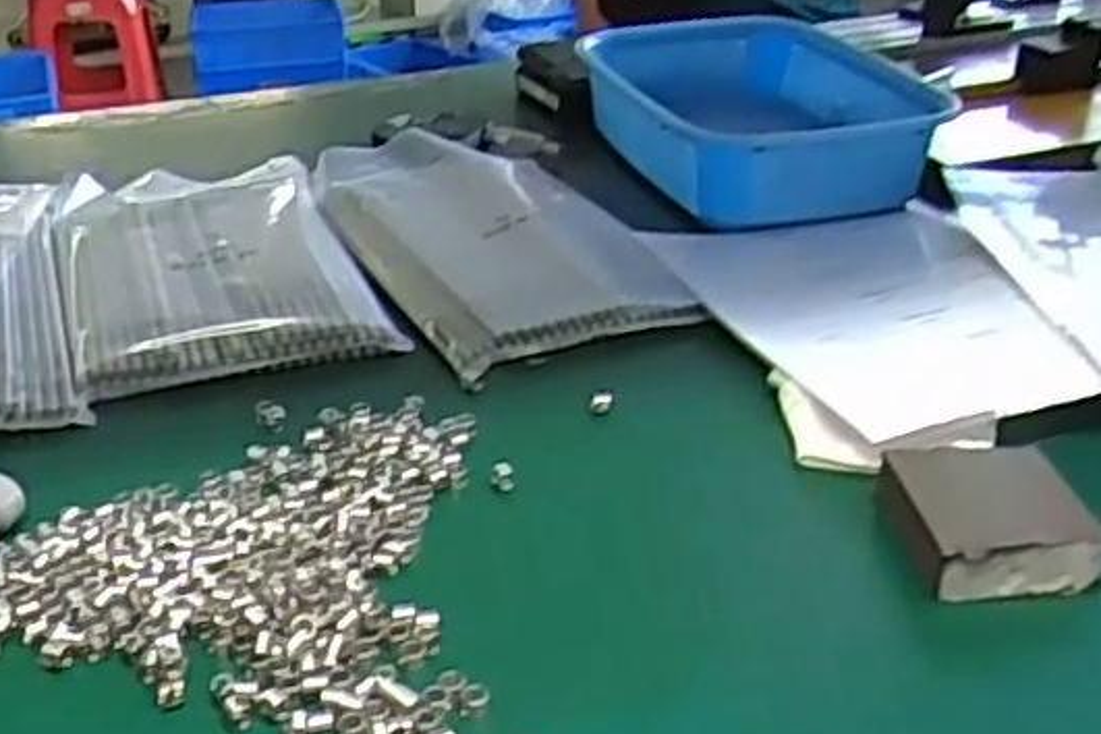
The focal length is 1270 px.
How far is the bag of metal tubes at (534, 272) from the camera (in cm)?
85.4
